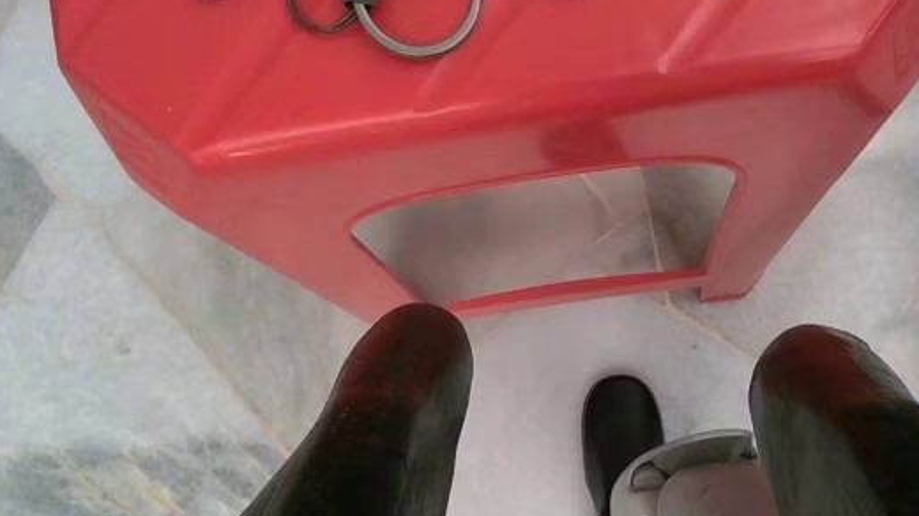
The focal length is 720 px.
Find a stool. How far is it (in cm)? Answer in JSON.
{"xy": [744, 37], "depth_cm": 19.9}
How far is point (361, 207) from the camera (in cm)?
26.6
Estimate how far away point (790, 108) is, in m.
0.227
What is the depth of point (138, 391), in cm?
65.9
